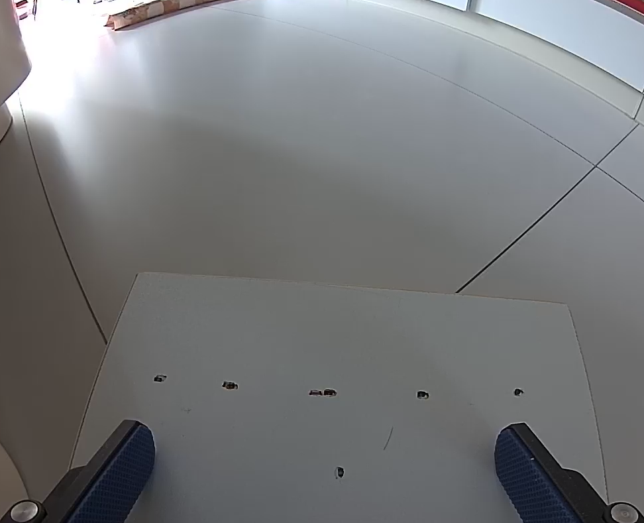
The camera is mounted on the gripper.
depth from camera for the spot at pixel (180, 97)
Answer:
about 39.3 centimeters
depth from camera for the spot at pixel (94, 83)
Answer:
about 45.4 centimeters
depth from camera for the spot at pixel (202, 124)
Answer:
about 34.0 centimeters
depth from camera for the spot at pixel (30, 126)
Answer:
about 36.9 centimeters
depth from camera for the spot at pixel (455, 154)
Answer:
about 31.3 centimeters
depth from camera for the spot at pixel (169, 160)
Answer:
about 29.5 centimeters
